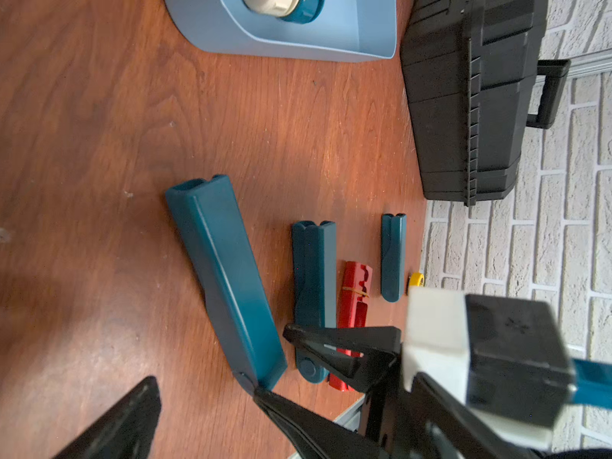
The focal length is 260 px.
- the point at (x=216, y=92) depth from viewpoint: 16 centimeters
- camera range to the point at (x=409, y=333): 10 centimeters
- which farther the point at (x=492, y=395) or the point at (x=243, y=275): the point at (x=243, y=275)
